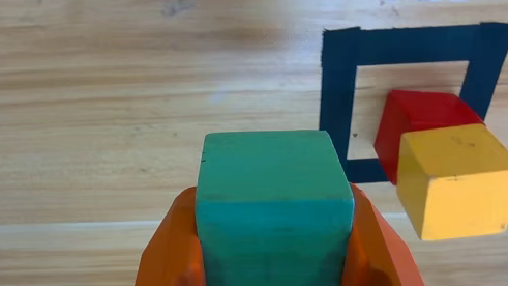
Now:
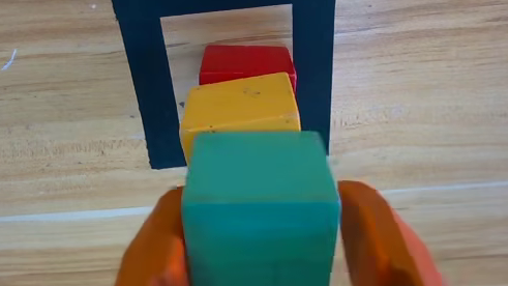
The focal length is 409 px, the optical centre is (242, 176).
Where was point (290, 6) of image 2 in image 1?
[467, 62]
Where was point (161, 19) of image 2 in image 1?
[358, 67]
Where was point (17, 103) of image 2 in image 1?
[214, 128]
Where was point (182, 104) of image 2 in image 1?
[355, 134]
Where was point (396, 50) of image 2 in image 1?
out of view
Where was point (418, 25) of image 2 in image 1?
out of view
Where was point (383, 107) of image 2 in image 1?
out of view
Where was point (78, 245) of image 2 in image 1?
hidden
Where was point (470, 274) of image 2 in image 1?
out of view
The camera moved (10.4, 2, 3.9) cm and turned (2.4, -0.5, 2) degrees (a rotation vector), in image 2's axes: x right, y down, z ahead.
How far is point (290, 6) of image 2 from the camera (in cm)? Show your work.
In image 1: (467, 62)
Lens distortion: small
Corrected for the turn = (467, 62) rotated by (-2.4, 0.5, -2) degrees = (465, 72)
Shift in x = 465 − 290 = 175 px
Pixels from centre = 465 − 242 = 223 px
Depth = (focal length × move right − pixels from centre × move ahead) ÷ shift = (409 × 10.4 − 223 × 3.9) ÷ 175 = (4253.6 − 869.7) ÷ 175 = 3383.9 ÷ 175 = 19.3 cm
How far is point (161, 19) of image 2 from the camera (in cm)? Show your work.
In image 1: (358, 67)
Lens distortion: small
Corrected for the turn = (358, 67) rotated by (-2.4, 0.5, -2) degrees = (357, 81)
Shift in x = 357 − 161 = 196 px
Pixels from centre = 357 − 242 = 115 px
Depth = (focal length × move right − pixels from centre × move ahead) ÷ shift = (409 × 10.4 − 115 × 3.9) ÷ 196 = (4253.6 − 448.5) ÷ 196 = 3805.1 ÷ 196 = 19.4 cm
